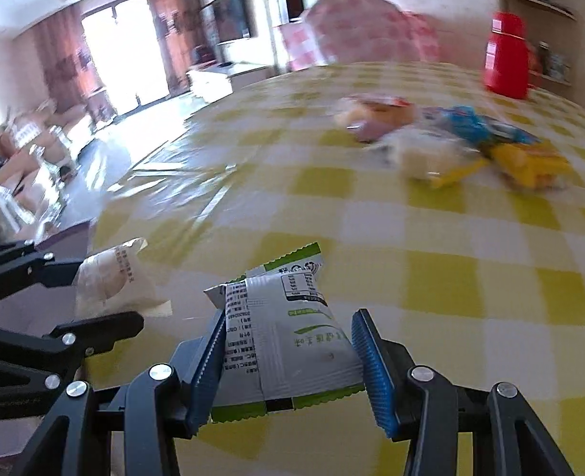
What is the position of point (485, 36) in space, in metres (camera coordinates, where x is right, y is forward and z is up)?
(0.865, 0.876, 0.913)

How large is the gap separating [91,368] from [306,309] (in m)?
0.177

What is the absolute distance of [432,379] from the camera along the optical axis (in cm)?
6.8

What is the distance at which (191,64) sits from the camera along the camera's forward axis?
4251 mm

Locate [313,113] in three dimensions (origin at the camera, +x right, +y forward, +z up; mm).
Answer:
(35, 469, 211)

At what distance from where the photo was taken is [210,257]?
23.8 cm

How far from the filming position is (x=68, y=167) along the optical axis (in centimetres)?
260.3

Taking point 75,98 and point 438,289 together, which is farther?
point 75,98

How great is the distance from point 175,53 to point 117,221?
202.73 inches

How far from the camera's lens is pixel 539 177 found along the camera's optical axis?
0.785 feet

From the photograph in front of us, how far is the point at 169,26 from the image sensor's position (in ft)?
12.056

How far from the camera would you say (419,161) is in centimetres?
24.6

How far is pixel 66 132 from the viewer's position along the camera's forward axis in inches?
109.98

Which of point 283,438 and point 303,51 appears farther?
point 303,51

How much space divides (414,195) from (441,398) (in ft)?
0.774

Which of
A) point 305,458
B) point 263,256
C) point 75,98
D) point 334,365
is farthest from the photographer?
point 75,98

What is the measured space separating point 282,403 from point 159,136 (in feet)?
11.318

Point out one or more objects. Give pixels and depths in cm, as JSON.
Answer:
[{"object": "green-white sachet", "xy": [291, 333], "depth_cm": 10.6}]
